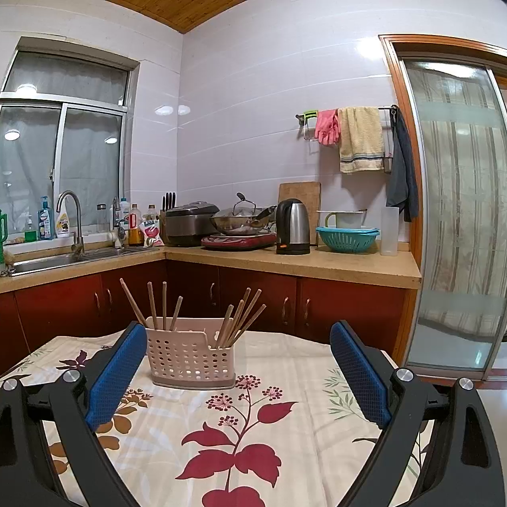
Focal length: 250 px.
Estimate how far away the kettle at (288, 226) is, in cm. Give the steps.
Actual span ≈ 14.0 cm
Endpoints: (276, 226), (309, 226)
Apparent span = 309 - 276 = 33 px
Depth = focal length × actual span / apparent span = 250 × 14.0 / 33 = 106.1 cm
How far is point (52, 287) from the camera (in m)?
0.76
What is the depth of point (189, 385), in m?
0.47
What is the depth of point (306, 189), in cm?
129.9
